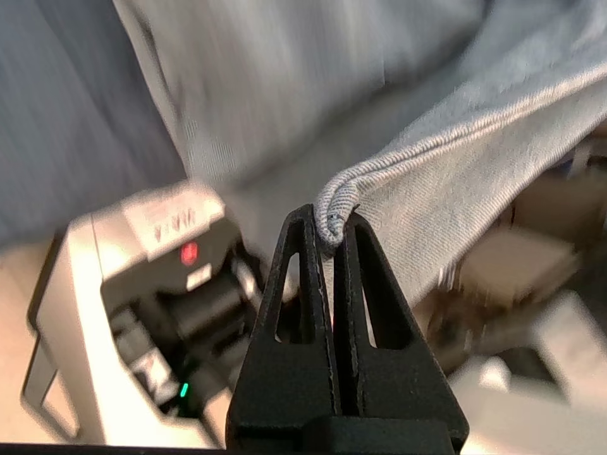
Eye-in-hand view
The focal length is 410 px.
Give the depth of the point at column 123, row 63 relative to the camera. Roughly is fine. 21 cm
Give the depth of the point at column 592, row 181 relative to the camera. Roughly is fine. 114 cm
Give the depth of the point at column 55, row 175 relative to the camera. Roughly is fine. 23 cm
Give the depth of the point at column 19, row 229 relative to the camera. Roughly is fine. 24 cm
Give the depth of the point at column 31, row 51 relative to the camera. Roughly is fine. 18 cm
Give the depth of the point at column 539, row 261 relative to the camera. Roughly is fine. 102 cm
